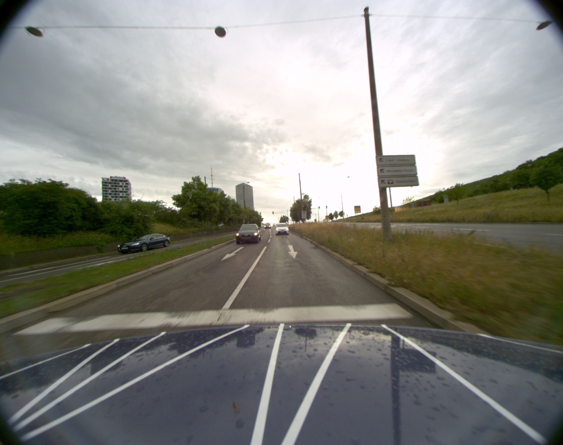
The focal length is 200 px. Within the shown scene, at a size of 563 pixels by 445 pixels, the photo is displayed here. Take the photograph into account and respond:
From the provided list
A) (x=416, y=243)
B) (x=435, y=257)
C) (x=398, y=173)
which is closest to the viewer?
(x=435, y=257)

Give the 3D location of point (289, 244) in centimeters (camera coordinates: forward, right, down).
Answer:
(1422, 48, 146)

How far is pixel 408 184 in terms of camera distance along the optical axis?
9222 millimetres

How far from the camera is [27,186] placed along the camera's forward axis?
13571 mm

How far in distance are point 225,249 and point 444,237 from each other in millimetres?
12042

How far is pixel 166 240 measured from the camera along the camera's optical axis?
60.5 ft

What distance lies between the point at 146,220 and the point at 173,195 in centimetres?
1685

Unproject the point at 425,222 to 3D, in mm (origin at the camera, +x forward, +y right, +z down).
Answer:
(27668, 20050, -250)

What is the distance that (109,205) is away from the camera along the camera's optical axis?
66.1 feet

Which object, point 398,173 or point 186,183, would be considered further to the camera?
point 186,183

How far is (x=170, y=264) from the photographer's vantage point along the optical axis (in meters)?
8.24

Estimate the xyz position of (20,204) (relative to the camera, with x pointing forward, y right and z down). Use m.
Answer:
(13.04, -17.25, -1.30)

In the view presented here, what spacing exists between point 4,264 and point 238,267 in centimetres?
1307

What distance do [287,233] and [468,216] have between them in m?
22.0

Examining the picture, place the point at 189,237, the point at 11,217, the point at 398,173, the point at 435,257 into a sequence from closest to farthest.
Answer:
the point at 435,257 → the point at 398,173 → the point at 11,217 → the point at 189,237

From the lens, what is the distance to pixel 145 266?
25.4 feet

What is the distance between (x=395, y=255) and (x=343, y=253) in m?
2.13

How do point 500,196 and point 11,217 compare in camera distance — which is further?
point 500,196

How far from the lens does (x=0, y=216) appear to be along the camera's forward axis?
1232 centimetres

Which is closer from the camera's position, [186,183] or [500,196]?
[186,183]

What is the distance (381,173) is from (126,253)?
61.9 feet

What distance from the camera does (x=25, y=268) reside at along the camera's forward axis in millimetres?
10912

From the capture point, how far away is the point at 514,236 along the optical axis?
406 inches
